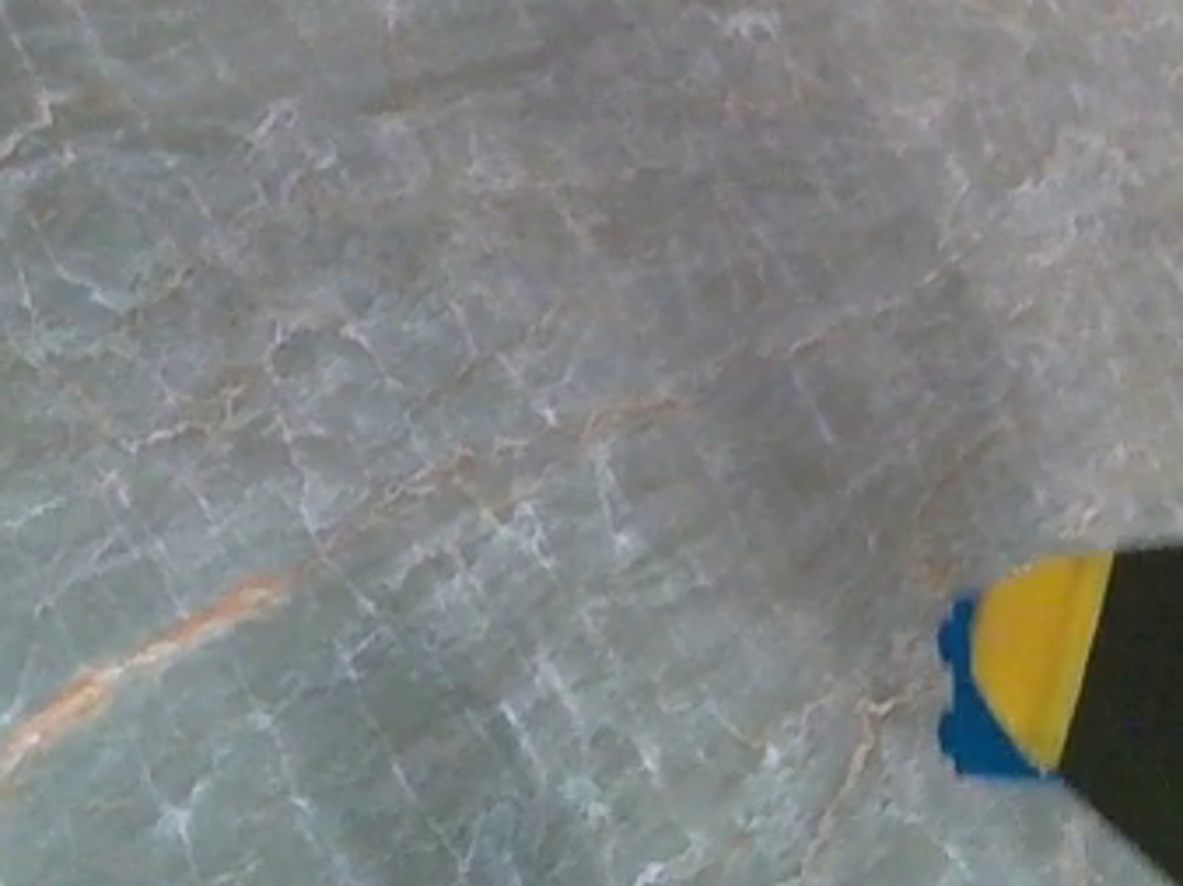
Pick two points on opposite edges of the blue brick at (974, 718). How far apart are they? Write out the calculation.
True span ≈ 2.7 cm
Edges: (940, 628), (997, 779)
Apparent span = √((997 - 940)² + (779 - 628)²) = 161 px
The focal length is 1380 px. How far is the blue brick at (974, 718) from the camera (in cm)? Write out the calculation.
Depth = focal length × true span / apparent span = 1380 × 2.7 / 161 = 23.1 cm
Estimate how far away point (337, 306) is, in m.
0.274
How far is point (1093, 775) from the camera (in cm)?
20.0
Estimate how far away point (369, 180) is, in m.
0.290
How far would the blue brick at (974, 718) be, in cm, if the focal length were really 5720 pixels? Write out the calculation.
Depth = focal length × true span / apparent span = 5720 × 2.7 / 161 = 95.9 cm
